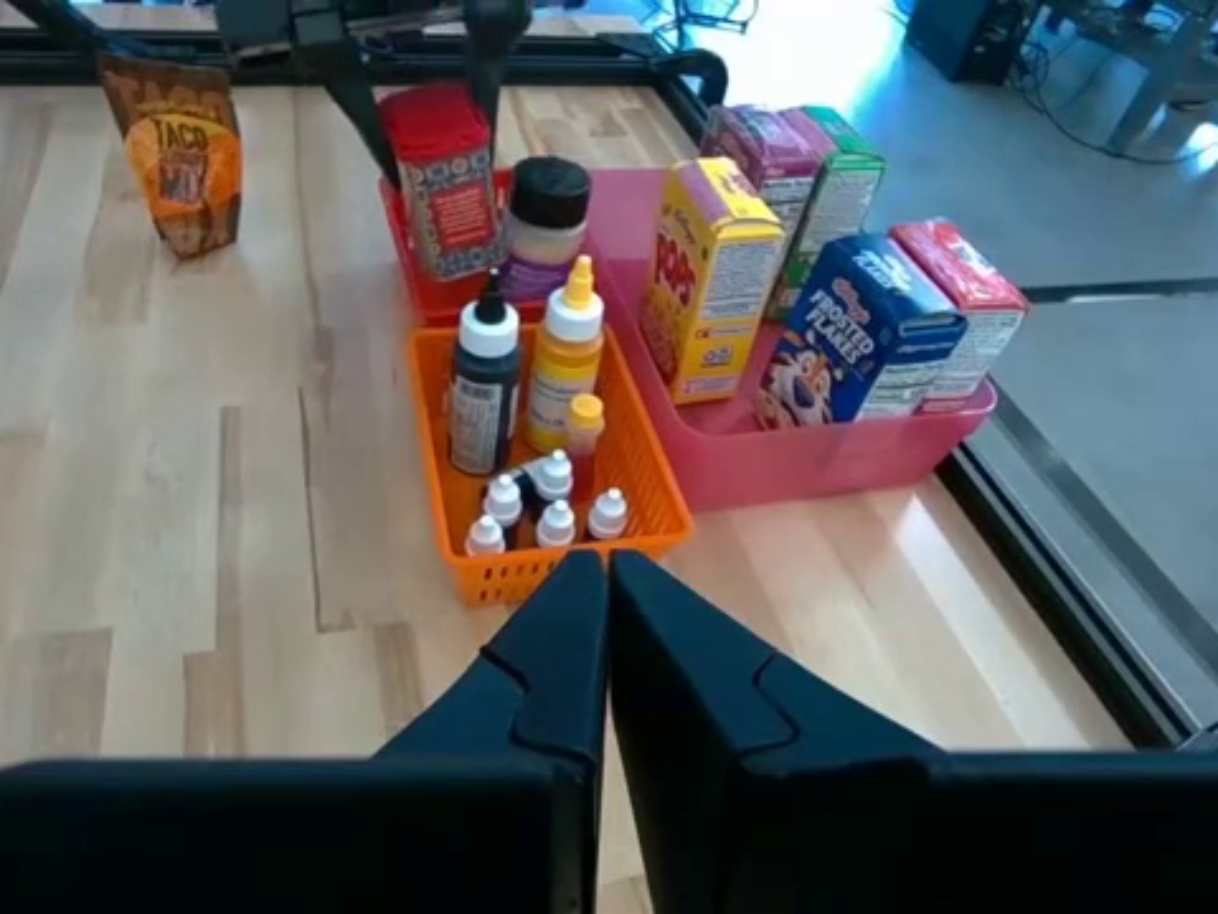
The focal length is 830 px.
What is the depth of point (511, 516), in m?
0.387
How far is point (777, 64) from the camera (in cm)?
307.3
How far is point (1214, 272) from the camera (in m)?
2.415
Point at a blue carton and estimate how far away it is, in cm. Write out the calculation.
Location: (871, 333)
Edge pixels: (827, 422), (907, 261)
Apparent size = √((907 - 827)² + (422 - 261)²) = 180 px
Physical size ≈ 8.8 cm
Depth = focal length · physical size / apparent size = 830 · 8.8 / 180 = 40.6 cm
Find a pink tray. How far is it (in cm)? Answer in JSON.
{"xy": [742, 465], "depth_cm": 42.2}
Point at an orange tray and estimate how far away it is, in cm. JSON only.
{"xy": [501, 580], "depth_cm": 37.2}
